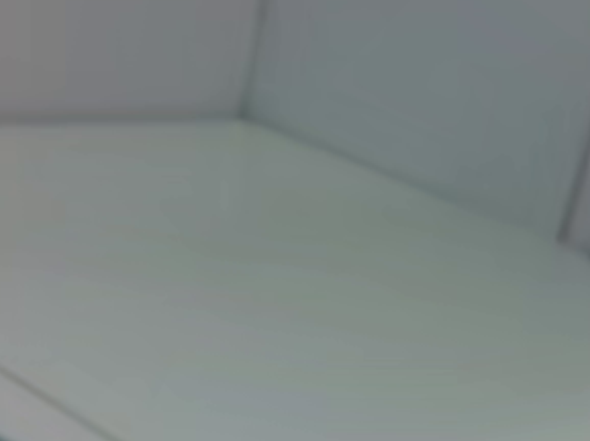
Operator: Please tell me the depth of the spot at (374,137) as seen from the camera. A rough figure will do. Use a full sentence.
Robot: The spot at (374,137) lies at roughly 116 centimeters from the camera.
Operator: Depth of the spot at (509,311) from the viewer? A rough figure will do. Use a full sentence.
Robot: In camera coordinates, the spot at (509,311) has a depth of 85 centimeters.
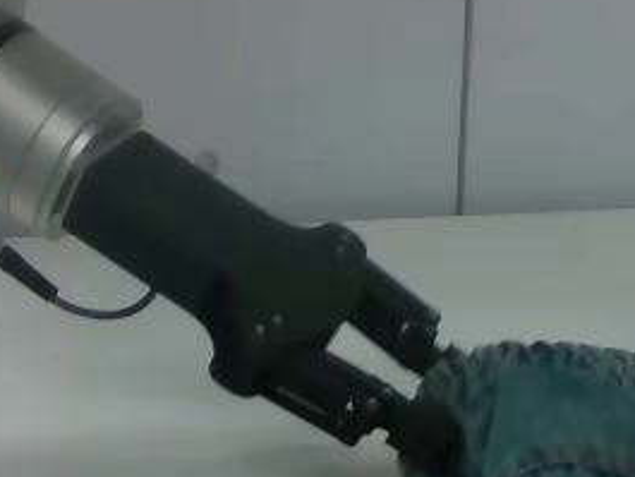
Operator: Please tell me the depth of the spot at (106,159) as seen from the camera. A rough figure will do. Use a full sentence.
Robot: The spot at (106,159) lies at roughly 45 centimeters from the camera.
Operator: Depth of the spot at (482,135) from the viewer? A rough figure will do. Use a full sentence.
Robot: In camera coordinates, the spot at (482,135) has a depth of 84 centimeters.
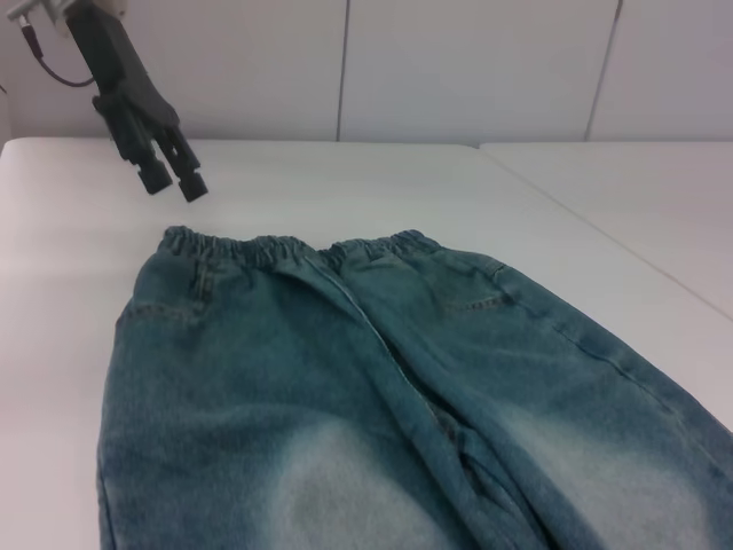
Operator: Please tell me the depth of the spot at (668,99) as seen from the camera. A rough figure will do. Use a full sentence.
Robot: The spot at (668,99) lies at roughly 105 centimeters from the camera.
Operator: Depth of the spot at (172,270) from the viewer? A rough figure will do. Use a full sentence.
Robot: In camera coordinates, the spot at (172,270) has a depth of 55 centimeters.
